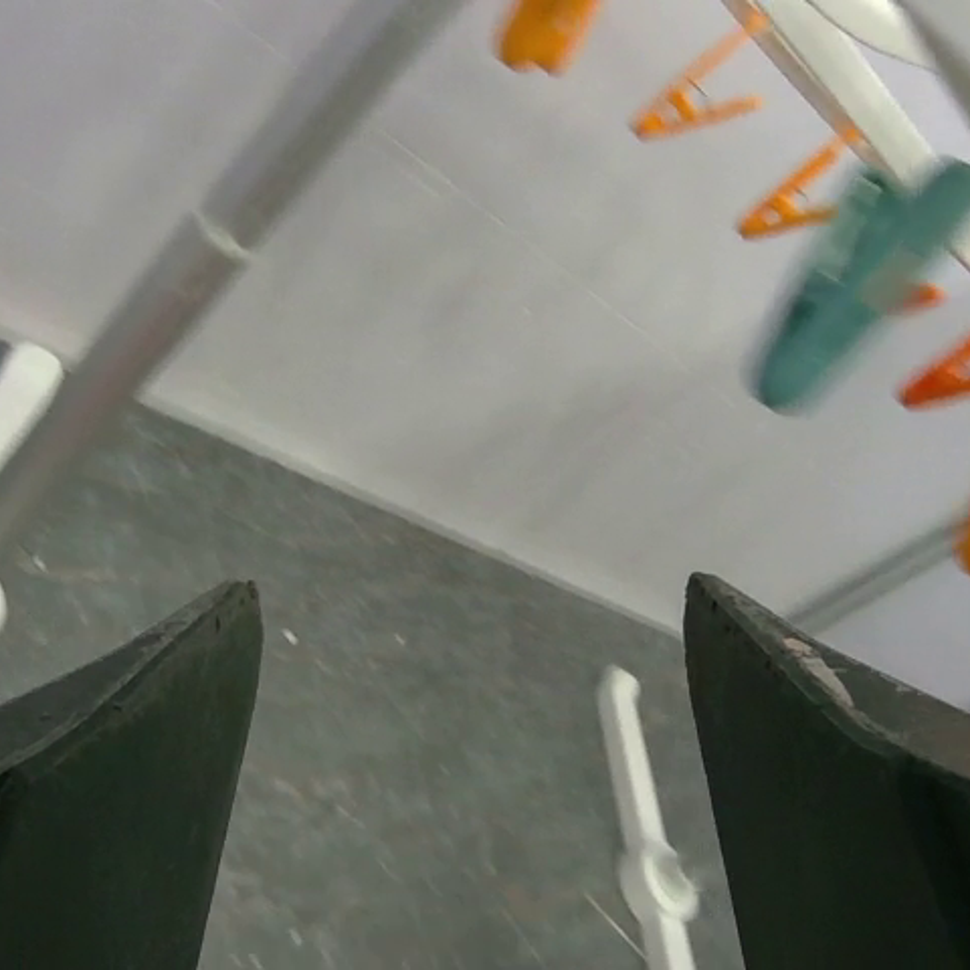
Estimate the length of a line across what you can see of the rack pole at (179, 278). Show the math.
True span ≈ 2.3 cm
Endpoints: (155, 259), (213, 306)
Span in the image = √((213 - 155)² + (306 - 259)²) = 75 px
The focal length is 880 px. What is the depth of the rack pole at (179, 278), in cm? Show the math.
Distance = focal length · true span / span in the image = 880 · 2.3 / 75 = 27.0 cm
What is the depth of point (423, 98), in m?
0.508
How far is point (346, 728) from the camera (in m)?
0.546
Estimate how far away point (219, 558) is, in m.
0.554
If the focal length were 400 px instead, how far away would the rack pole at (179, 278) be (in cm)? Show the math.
Distance = focal length · true span / span in the image = 400 · 2.3 / 75 = 12.3 cm
